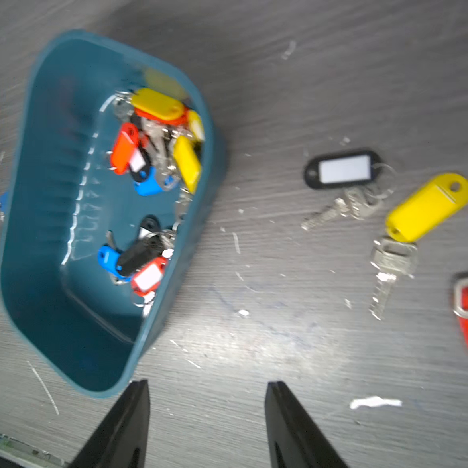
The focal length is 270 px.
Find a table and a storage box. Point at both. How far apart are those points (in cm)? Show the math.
Table: at (381, 62), depth: about 17.2 cm
Storage box: at (41, 215), depth: about 25.6 cm
Difference across the image: about 28.5 cm
Depth difference = 25.6 - 17.2 = 8.4 cm
Straight-line distance = sqrt(difference across the image^2 + depth difference^2) = sqrt(28.5^2 + 8.4^2) = 29.7 cm
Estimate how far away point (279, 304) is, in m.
0.220
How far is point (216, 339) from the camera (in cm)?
24.9
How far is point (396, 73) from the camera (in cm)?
17.0
